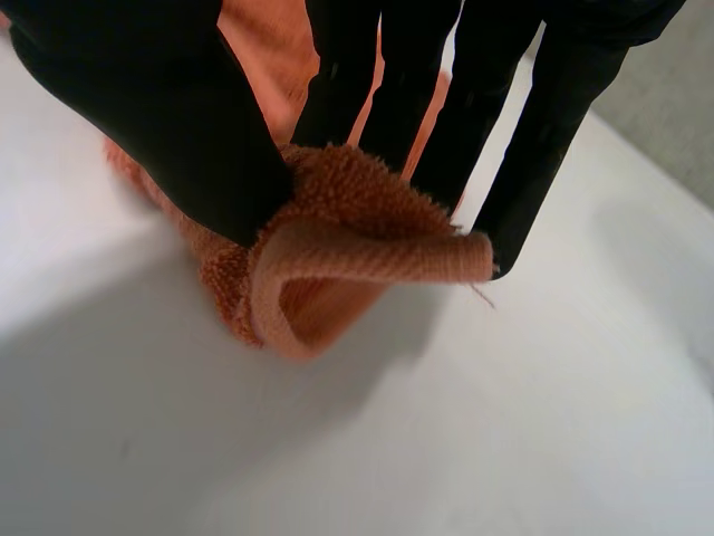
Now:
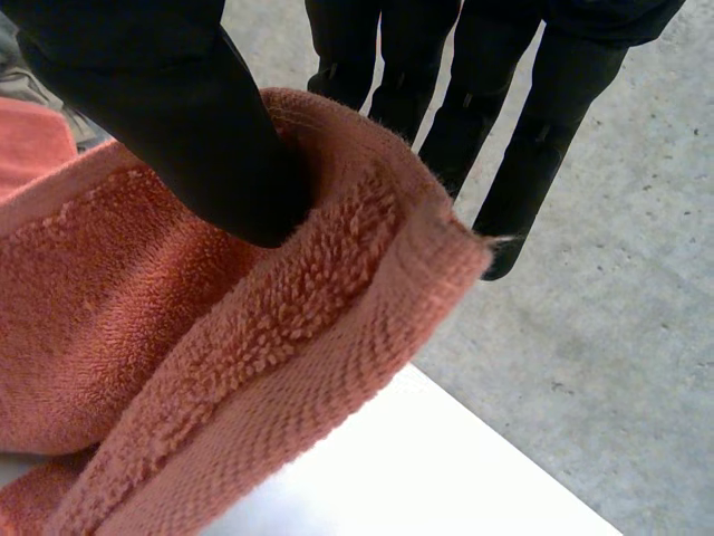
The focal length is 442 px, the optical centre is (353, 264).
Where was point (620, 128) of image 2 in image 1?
out of view
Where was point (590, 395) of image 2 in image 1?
out of view
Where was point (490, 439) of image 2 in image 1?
[669, 182]
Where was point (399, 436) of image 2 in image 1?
[585, 154]
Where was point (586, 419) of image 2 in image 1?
out of view
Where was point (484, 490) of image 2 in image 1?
[672, 216]
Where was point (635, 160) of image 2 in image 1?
out of view
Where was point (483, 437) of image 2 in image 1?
[662, 178]
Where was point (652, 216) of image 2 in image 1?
out of view
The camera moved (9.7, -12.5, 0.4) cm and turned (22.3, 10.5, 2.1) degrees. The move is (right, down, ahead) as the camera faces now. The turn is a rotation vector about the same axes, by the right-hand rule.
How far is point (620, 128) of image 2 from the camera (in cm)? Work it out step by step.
In image 1: out of view, so can't triangulate
Depth ≈ 52.6 cm
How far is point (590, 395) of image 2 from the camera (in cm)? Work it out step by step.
In image 1: out of view, so can't triangulate
Depth ≈ 56.9 cm
